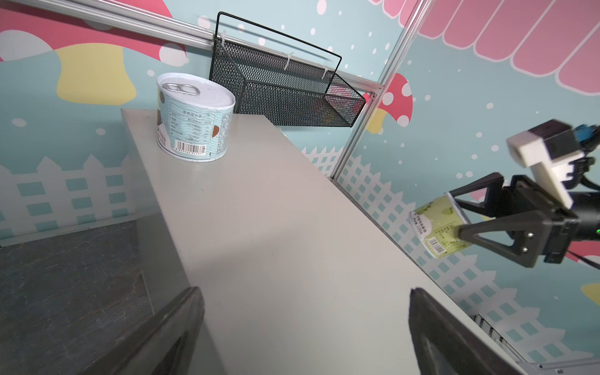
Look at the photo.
To face the light-blue can head-on, the hand should translate 9.9 centimetres to the left and 6.0 centimetres up.
The gripper's remaining advance to be level with the light-blue can is 14.8 centimetres.
